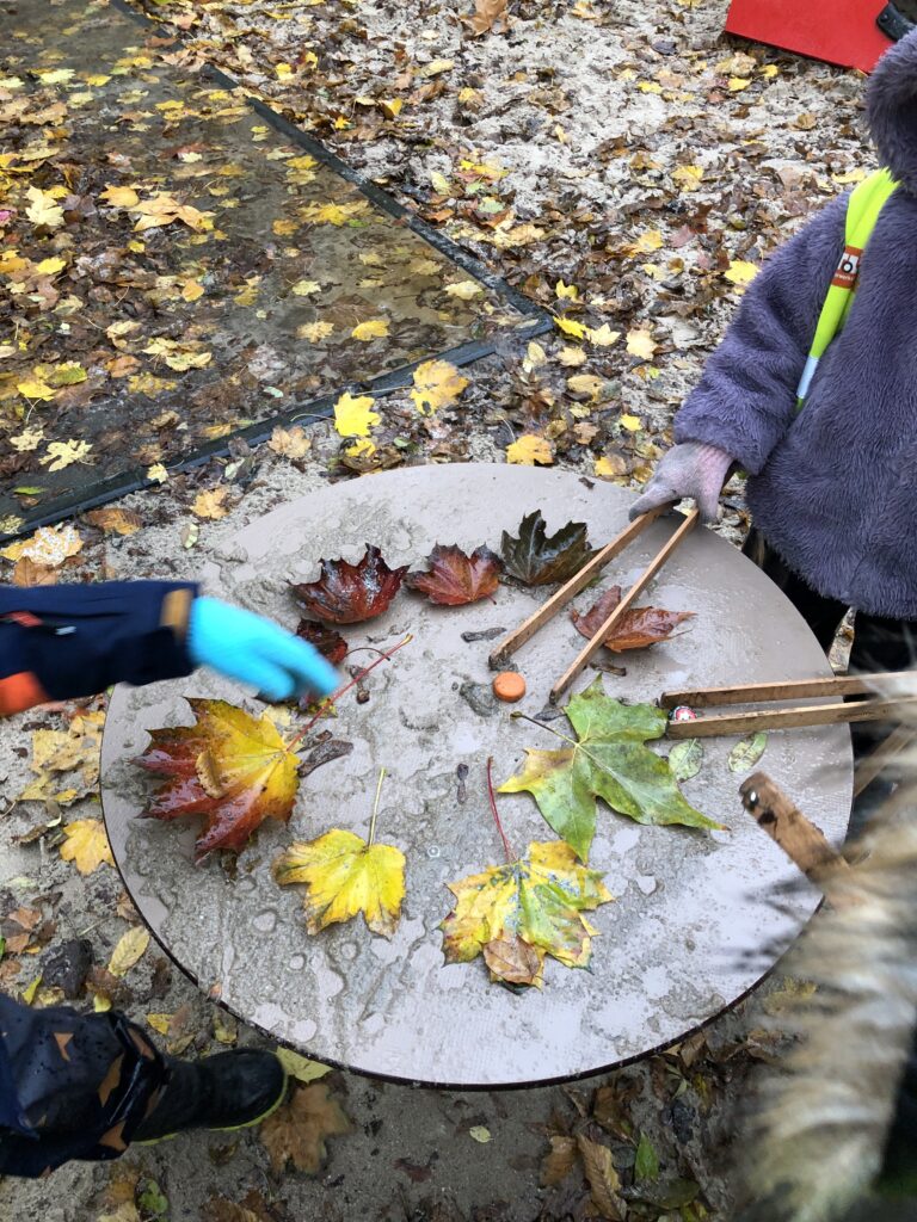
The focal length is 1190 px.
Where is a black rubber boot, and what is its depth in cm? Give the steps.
Pixel: (215, 1093)
Edge pixels: (135, 1130), (284, 1069)
Apparent size = sqrt((284 - 135)^2 + (1130 - 1069)^2) = 161 px
Physical size: about 15.7 cm
Distance = focal length * physical size / apparent size = 1190 * 15.7 / 161 = 116.0 cm
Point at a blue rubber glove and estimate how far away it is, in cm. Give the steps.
Pixel: (256, 652)
Edge pixels: (189, 619), (334, 689)
Apparent size = sqrt((334 - 189)^2 + (689 - 619)^2) = 161 px
Physical size: about 12.1 cm
Distance = focal length * physical size / apparent size = 1190 * 12.1 / 161 = 89.4 cm
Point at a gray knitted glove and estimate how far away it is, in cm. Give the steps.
Pixel: (688, 479)
Edge pixels: (631, 506), (731, 457)
Apparent size = sqrt((731 - 631)^2 + (506 - 457)^2) = 111 px
Physical size: about 10.2 cm
Distance = focal length * physical size / apparent size = 1190 * 10.2 / 111 = 109.4 cm
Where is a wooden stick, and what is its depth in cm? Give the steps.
Pixel: (623, 608)
Edge pixels: (551, 701), (697, 510)
Apparent size = sqrt((697 - 551)^2 + (701 - 510)^2) = 240 px
Physical size: about 20.5 cm
Distance = focal length * physical size / apparent size = 1190 * 20.5 / 240 = 101.6 cm
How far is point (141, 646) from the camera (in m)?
0.87
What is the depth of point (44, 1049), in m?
0.93
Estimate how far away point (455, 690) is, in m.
1.02
